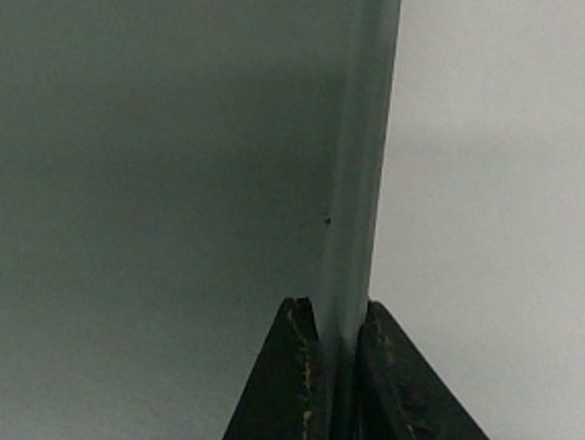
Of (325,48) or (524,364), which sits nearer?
(325,48)

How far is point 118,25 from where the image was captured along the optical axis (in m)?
0.127

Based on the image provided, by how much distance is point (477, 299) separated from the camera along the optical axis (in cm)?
21.8

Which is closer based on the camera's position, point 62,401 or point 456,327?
point 62,401

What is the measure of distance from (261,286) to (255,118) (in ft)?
0.078

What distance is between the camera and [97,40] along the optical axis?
0.128m

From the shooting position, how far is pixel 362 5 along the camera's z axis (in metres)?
0.138

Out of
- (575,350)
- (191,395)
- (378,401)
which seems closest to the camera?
(378,401)

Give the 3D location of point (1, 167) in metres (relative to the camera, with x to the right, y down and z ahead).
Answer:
(-0.046, -0.008, 0.128)

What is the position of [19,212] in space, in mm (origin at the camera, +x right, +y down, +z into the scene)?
(-42, -1, 125)

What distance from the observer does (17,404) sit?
4.59 inches

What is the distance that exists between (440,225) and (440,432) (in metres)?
0.149

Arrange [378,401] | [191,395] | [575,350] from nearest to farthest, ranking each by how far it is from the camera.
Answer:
[378,401] < [191,395] < [575,350]

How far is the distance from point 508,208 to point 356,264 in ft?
0.414

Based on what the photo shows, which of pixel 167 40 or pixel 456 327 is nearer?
pixel 167 40

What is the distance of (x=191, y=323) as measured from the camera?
0.372ft

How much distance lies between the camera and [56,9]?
0.433ft

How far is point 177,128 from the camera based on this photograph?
0.393 ft

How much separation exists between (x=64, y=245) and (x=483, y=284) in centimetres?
12.9

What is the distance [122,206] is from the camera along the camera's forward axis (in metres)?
0.120

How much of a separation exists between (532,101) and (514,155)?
0.016m

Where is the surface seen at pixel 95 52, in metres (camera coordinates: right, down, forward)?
(-0.031, -0.027, 0.128)

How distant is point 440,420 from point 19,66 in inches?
3.51
